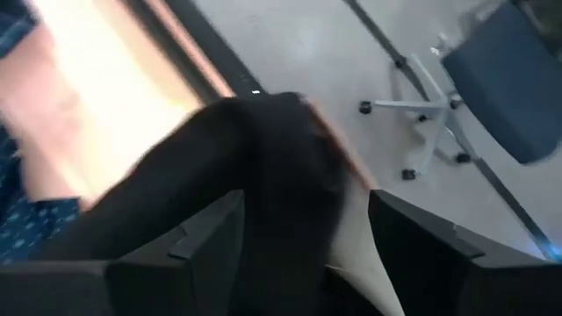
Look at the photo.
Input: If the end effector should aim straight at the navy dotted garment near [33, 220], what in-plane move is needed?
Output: 233 mm left / 87 mm down.
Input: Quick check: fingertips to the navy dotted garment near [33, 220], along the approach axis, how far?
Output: 122 mm.
